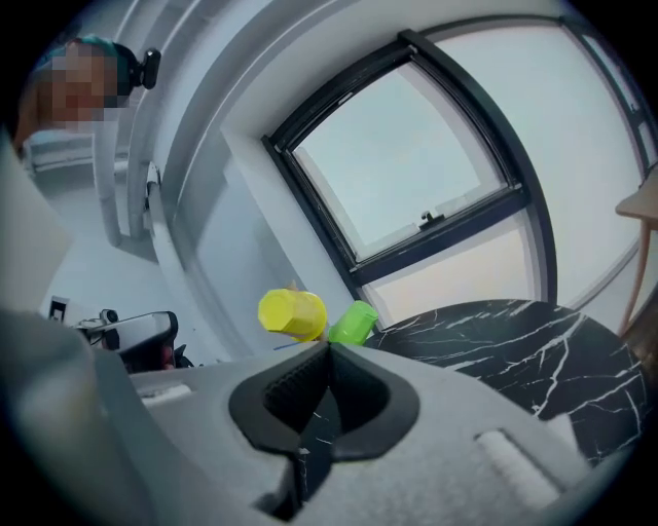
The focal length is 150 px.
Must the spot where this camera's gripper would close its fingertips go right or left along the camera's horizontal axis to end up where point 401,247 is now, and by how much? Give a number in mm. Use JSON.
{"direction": "right", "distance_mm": 314}

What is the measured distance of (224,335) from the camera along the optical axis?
3.407 feet

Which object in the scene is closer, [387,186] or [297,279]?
[297,279]

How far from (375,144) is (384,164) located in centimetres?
10.6

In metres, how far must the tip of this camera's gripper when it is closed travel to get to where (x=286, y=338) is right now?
0.682

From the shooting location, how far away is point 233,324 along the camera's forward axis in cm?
88.5

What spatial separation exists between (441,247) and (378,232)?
290mm

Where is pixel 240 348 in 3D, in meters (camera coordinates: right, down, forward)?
(-0.684, 0.646, 0.987)

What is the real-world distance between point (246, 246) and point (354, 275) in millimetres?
508

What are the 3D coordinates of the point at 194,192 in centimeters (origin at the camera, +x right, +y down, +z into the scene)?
(-78.0, -40.7, 67.6)

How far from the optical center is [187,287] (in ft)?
2.146

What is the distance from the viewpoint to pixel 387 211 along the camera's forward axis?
2.223 feet

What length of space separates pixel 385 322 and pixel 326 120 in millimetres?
1112

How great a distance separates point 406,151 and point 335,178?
354 mm

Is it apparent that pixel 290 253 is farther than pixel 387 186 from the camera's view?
No

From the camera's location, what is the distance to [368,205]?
0.702 meters

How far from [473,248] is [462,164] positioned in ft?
1.202

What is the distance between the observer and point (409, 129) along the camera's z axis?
51.2 centimetres

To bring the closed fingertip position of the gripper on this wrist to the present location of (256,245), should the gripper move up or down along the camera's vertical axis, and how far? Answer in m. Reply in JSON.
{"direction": "up", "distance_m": 0.125}

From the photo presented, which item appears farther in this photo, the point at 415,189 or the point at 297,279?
the point at 415,189

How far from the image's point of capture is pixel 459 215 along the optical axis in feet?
1.670

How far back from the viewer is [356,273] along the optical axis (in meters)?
0.744

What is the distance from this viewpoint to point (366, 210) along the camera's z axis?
0.713m

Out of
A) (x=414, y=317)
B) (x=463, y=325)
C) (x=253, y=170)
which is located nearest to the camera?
(x=463, y=325)

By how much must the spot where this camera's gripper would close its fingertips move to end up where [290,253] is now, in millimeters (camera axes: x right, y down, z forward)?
(-132, -88, 416)

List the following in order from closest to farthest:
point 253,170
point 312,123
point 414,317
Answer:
point 414,317
point 253,170
point 312,123

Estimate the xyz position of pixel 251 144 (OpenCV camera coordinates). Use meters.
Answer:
(-0.388, -0.582, 0.600)
